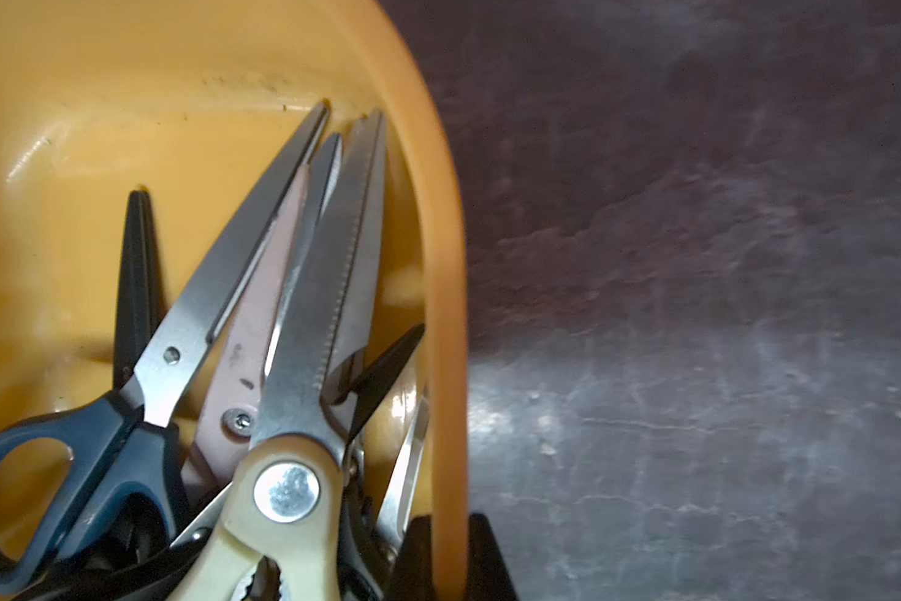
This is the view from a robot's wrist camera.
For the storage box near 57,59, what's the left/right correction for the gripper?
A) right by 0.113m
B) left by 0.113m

B

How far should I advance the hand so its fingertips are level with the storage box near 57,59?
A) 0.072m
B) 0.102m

A

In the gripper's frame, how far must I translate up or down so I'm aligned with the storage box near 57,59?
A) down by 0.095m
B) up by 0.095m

B

